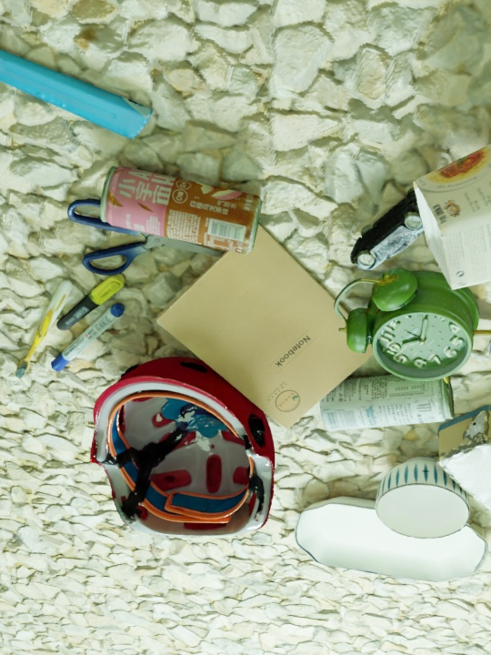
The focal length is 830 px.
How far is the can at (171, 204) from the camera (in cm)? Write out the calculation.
Opposite edges: (102, 194), (258, 226)
Real span ≈ 15.2 cm
Span in pixels = √((258 − 102)² + (226 − 194)²) = 159 px
Distance from the camera = focal length × real span / span in pixels = 830 × 15.2 / 159 = 79.3 cm
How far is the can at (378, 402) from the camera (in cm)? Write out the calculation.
Opposite edges: (318, 407), (452, 395)
Real span ≈ 15.3 cm
Span in pixels = √((452 − 318)² + (407 − 395)²) = 135 px
Distance from the camera = focal length × real span / span in pixels = 830 × 15.3 / 135 = 94.1 cm
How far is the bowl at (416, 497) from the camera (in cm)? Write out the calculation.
Opposite edges: (375, 504), (468, 505)
Real span ≈ 11.8 cm
Span in pixels = √((468 − 375)² + (505 − 504)²) = 93 px
Distance from the camera = focal length × real span / span in pixels = 830 × 11.8 / 93 = 105.3 cm
